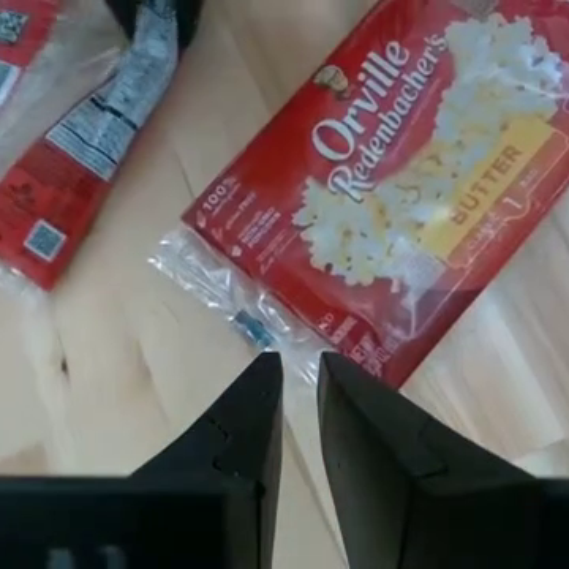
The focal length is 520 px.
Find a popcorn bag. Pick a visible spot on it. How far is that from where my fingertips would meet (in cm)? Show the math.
Where the fingertips would meet: at (300, 375), depth ≈ 10.9 cm
Popcorn bag: at (350, 234), depth ≈ 18.6 cm
Forward = object depth − fingertip depth = 18.6 − 10.9 = 7.7 cm
Right of the fingertips ≈ 2.5 cm
Down from the fingertips ≈ -3.8 cm
Distance = √(forward² + right² + down²) = √(7.7² + 2.5² + (-3.8)²) = 8.9 cm
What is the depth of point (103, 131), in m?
0.21
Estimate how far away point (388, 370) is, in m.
0.18
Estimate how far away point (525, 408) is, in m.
0.18
